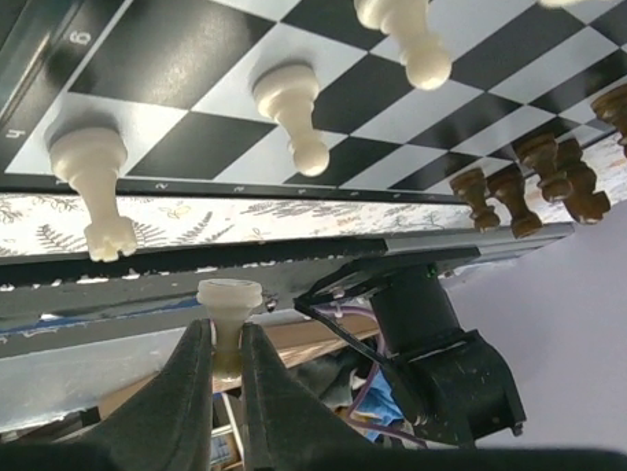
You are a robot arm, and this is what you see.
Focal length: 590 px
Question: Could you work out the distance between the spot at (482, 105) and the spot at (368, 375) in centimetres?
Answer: approximately 69.0 centimeters

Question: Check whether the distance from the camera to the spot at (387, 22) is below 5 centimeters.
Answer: no

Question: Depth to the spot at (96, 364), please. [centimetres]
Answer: approximately 47.0 centimeters

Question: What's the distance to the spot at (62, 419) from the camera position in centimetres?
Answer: approximately 76.8 centimeters

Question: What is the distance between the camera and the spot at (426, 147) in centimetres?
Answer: approximately 22.2 centimeters

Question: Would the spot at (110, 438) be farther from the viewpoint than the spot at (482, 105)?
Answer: no

